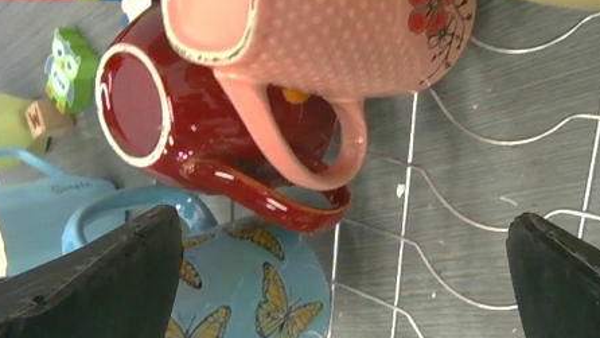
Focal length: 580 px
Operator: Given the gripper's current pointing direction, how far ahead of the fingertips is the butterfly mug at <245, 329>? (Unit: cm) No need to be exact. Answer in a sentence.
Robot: The forward distance from the fingertips along the tool axis to the butterfly mug at <245, 329> is 3 centimetres.
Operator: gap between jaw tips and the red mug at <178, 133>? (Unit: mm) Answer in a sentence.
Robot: From the end effector fingertips to the red mug at <178, 133> it is 125 millimetres.
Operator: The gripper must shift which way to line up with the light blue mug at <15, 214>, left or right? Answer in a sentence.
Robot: From the hand's current position, the light blue mug at <15, 214> is to the left.
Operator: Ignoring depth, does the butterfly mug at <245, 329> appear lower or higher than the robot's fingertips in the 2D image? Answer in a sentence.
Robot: In the 2D image, the butterfly mug at <245, 329> appears lower than the robot's fingertips.
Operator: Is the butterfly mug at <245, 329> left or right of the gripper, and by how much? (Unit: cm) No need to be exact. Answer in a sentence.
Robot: Measured left/right from the fingertips, the butterfly mug at <245, 329> sits 5 centimetres to the left.
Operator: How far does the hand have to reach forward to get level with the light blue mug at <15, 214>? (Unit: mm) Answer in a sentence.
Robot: Along the tool axis, the light blue mug at <15, 214> sits beyond the tool tip by 169 millimetres.
